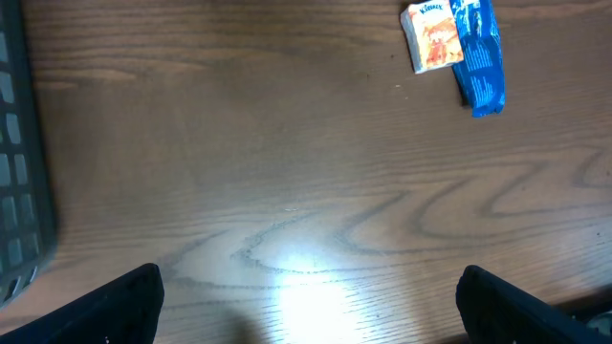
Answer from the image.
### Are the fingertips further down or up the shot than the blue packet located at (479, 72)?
In the shot, the fingertips appear further down.

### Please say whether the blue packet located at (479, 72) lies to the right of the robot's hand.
Yes

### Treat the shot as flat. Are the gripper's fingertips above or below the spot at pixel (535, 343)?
In the shot, the gripper's fingertips are above the spot at pixel (535, 343).

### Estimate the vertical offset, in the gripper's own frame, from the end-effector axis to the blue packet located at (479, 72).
It's 21 mm up.

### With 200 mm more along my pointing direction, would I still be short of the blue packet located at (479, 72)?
Yes

